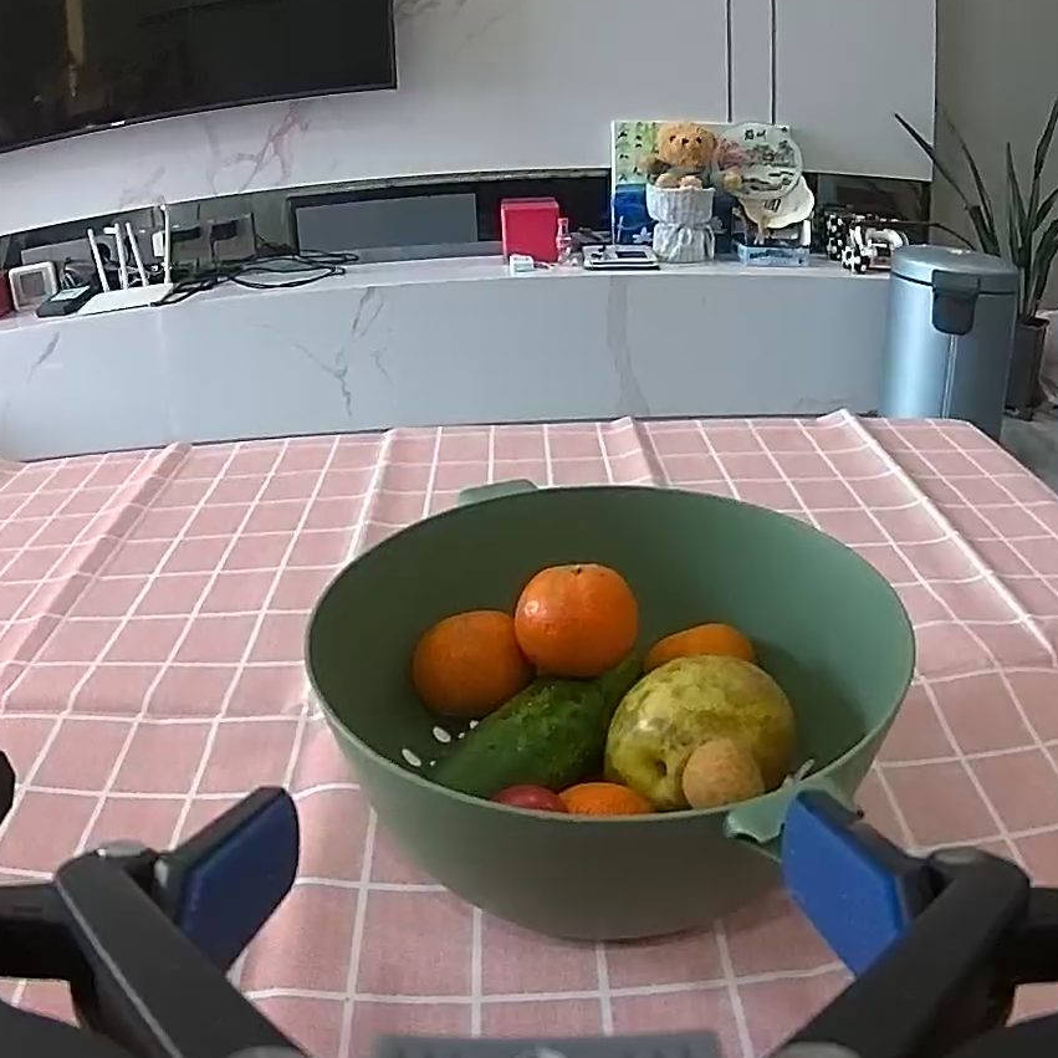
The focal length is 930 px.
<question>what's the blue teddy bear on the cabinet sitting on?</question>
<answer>the teddy bear is actually brown, and it's sitting on a whitish, cup-shaped holder.</answer>
<question>which is nearer, the small round fruit @ <724, 773> or the green bowl @ <858, 640>
Answer in a sentence.</question>
<answer>That's the small round fruit.</answer>
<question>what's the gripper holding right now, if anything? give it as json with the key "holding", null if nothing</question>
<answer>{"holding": null}</answer>
<question>the topmost orange @ <575, 618> how wide
Answer in a sentence.</question>
<answer>That'd be about 43 mm.</answer>
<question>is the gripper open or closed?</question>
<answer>it's open</answer>
